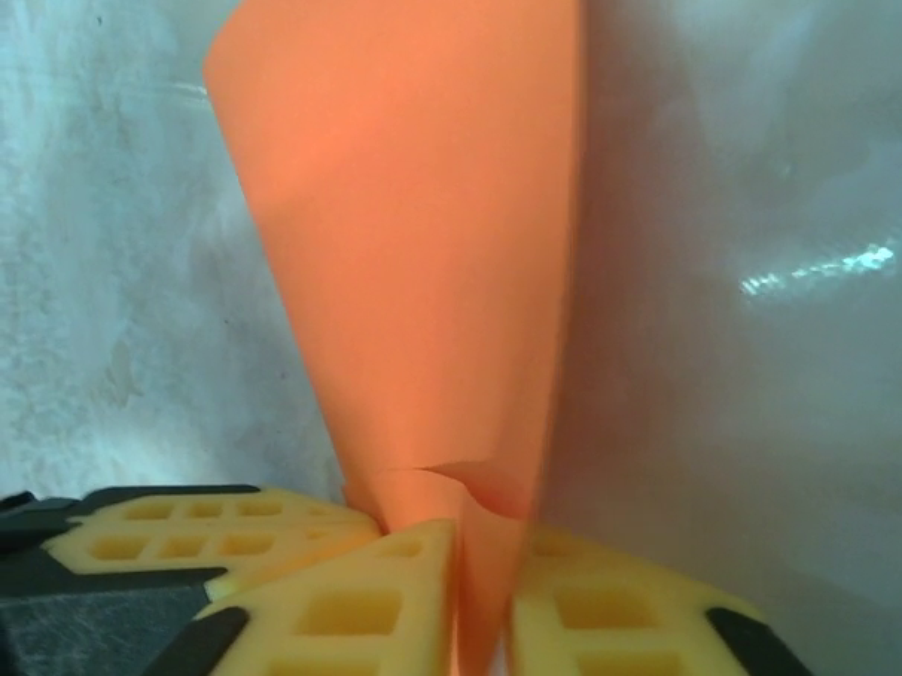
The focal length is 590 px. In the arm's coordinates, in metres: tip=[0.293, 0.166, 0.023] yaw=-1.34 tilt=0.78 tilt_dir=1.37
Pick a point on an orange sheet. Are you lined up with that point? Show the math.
Orange sheet: at (395, 101)
Going straight down, the gripper lands at: (480, 545)
Error right in the image ≈ -0.030 m
Error up in the image ≈ 0.074 m
Image right, in the arm's axes = (cos(yaw), sin(yaw)) = (cos(-1.34), sin(-1.34)) = (0.229, -0.973)
Image up, in the arm's axes = (-sin(yaw), cos(yaw)) = (0.973, 0.229)
Move = error right · image right + error up · image up = -0.030 · (0.229, -0.973) + 0.074 · (0.973, 0.229) = (0.065, 0.046) m
Goal = tip + move = (0.293, 0.166) + (0.065, 0.046) = (0.358, 0.212) m
Length of the move = √(0.065² + 0.046²) = 0.080 m
Lined up (within 0.02 m)? 0.080 ≥ 0.02, so no
